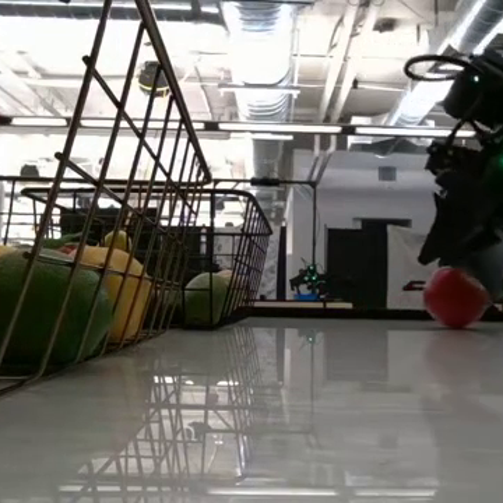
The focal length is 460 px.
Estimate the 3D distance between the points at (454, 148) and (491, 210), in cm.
9.3
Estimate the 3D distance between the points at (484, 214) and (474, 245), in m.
0.137
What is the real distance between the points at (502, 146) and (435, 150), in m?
0.069
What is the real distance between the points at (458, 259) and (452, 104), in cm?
18.2
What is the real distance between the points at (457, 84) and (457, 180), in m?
0.132
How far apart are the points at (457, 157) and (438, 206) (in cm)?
6.5
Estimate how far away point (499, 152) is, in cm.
47.8
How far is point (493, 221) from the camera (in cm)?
55.3
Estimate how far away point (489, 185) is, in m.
0.479
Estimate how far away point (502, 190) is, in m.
0.475
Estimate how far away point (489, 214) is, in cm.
43.7
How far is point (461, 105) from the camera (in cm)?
50.5
